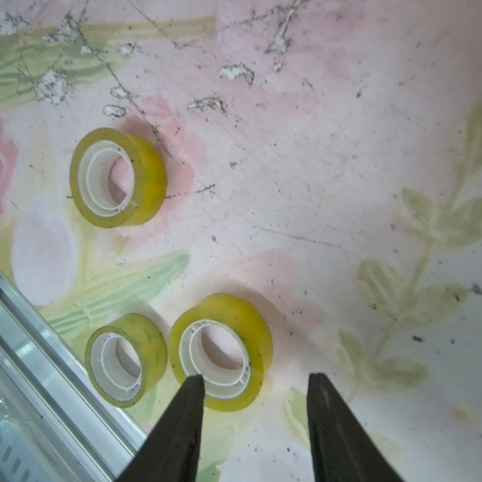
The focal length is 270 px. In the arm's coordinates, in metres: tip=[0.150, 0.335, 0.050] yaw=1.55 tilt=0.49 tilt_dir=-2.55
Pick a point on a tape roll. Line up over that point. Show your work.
Tape roll: at (233, 387)
Where the gripper would land: (272, 351)
Error right in the picture ≈ -0.018 m
Error up in the picture ≈ -0.016 m
Picture right, in the arm's axes = (cos(yaw), sin(yaw)) = (cos(1.55), sin(1.55)) = (0.021, 1.000)
Picture up, in the arm's axes = (-sin(yaw), cos(yaw)) = (-1.000, 0.021)
Move = error right · picture right + error up · picture up = -0.018 · (0.021, 1.000) + (-0.016) · (-1.000, 0.021) = (0.016, -0.018) m
New position = tip + move = (0.150, 0.335) + (0.016, -0.018) = (0.166, 0.317) m
Distance to move = √(0.016² + (-0.018)²) = 0.024 m
Lined up before moving (within 0.02 m)? 0.024 ≥ 0.02, so no
